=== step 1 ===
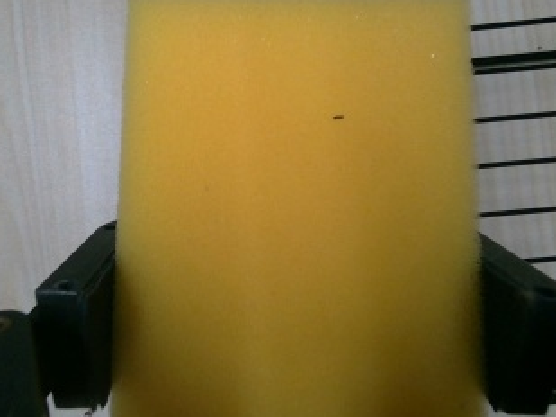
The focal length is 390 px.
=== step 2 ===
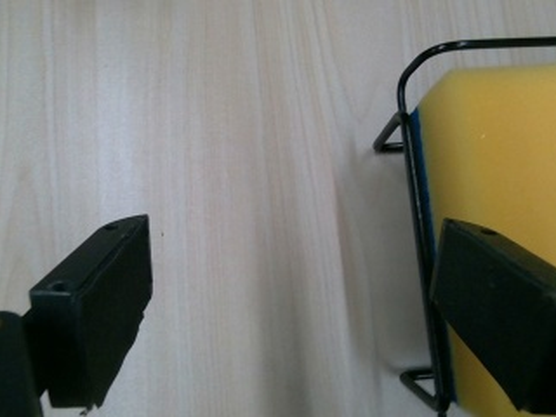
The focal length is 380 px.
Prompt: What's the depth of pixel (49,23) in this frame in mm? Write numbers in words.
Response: one hundred ninety millimetres

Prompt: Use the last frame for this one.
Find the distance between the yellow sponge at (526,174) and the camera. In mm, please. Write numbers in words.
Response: one hundred twenty-four millimetres

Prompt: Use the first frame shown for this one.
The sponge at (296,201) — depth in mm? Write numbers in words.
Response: sixty-three millimetres

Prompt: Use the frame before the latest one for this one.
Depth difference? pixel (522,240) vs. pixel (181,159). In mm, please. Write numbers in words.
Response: one hundred twenty-two millimetres

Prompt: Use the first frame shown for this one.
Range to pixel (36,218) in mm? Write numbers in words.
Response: one hundred sixty-six millimetres

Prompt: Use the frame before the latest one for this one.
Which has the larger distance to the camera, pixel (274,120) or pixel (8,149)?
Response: pixel (8,149)

